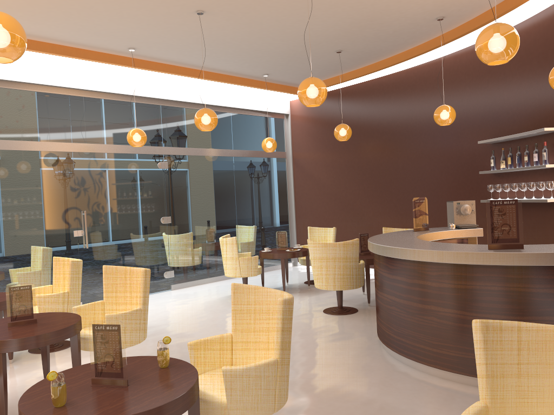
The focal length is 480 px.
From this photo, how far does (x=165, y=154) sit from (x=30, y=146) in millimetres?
2293

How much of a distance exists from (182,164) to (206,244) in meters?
1.62

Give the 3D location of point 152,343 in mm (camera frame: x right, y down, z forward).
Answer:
(-1424, 1567, 5502)

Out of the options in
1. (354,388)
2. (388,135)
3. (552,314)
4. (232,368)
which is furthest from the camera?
(388,135)

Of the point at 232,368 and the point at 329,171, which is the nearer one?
the point at 232,368

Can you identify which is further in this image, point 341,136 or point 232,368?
point 341,136

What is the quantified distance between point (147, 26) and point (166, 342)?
16.7 feet

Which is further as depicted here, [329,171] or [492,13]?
[329,171]

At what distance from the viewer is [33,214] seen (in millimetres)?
7194

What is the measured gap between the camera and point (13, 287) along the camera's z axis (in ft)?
12.6

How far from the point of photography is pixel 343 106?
32.4 feet

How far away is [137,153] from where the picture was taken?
839 cm

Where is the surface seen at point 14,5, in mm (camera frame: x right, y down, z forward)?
(-3057, -2356, 5595)

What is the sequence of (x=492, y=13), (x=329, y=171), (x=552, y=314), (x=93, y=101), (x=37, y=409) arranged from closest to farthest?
(x=37, y=409) < (x=552, y=314) < (x=492, y=13) < (x=93, y=101) < (x=329, y=171)

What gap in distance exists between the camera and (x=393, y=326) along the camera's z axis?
14.8 ft

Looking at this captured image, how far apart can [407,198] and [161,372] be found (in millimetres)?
6937

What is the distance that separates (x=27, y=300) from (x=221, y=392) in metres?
2.03

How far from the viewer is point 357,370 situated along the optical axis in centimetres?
433

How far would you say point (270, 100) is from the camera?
10558 mm

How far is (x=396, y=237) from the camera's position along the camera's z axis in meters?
5.23

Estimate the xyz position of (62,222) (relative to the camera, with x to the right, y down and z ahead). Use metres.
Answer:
(-3.35, 0.24, 7.49)

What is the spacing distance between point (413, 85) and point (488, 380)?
7.26 metres

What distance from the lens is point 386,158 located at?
9116 millimetres
